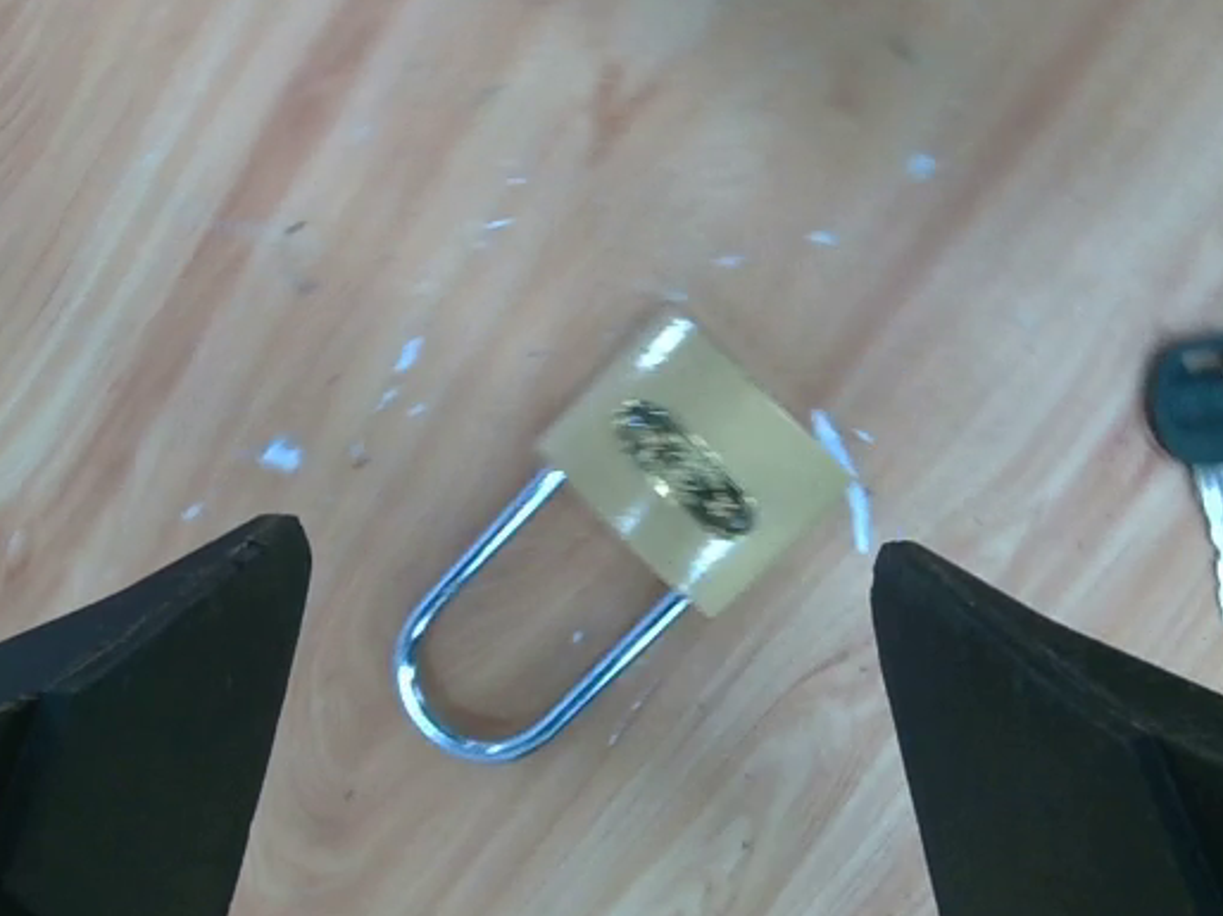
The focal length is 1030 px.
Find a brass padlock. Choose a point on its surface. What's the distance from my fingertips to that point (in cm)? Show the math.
Where the fingertips would meet: at (586, 550), depth ≈ 14.9 cm
Brass padlock: at (688, 460), depth ≈ 22.4 cm
Forward = object depth − fingertip depth = 22.4 − 14.9 = 7.5 cm
Right of the fingertips ≈ 2.2 cm
Down from the fingertips ≈ -1.0 cm
Total distance = √(forward² + right² + down²) = √(7.5² + 2.2² + (-1.0)²) = 7.9 cm
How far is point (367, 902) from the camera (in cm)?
26.1
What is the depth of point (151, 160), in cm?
25.6
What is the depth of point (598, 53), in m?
0.237
